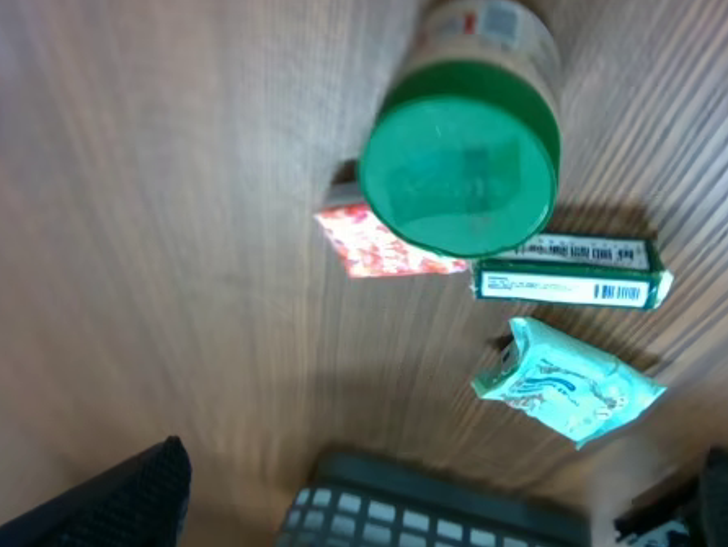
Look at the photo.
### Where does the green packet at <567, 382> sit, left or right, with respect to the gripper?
right

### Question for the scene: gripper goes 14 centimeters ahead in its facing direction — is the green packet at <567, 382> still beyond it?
yes

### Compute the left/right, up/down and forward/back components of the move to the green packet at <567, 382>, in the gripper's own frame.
right by 8.1 centimeters, down by 14.1 centimeters, forward by 22.0 centimeters

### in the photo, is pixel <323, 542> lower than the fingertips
yes

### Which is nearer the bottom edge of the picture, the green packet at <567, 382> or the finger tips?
the finger tips

